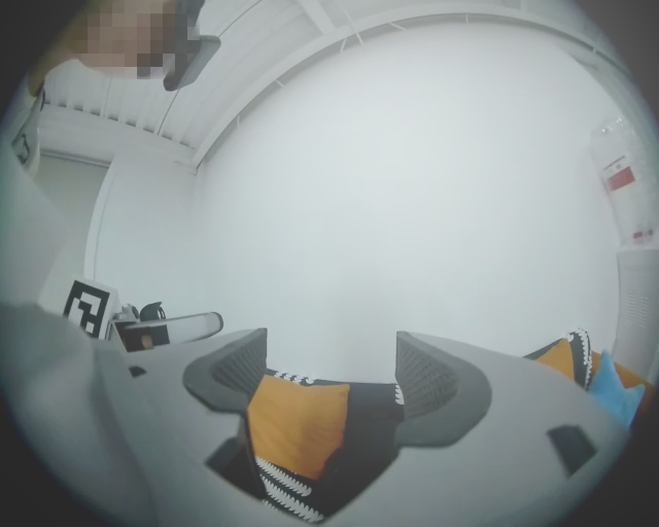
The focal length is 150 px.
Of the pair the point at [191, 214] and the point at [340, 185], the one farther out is the point at [191, 214].
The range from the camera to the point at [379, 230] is 52.4 cm.
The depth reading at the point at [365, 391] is 45.6 cm.
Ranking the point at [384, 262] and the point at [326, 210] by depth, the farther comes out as the point at [326, 210].
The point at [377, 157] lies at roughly 53.6 cm from the camera.
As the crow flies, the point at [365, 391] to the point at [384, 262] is 47.4 cm.
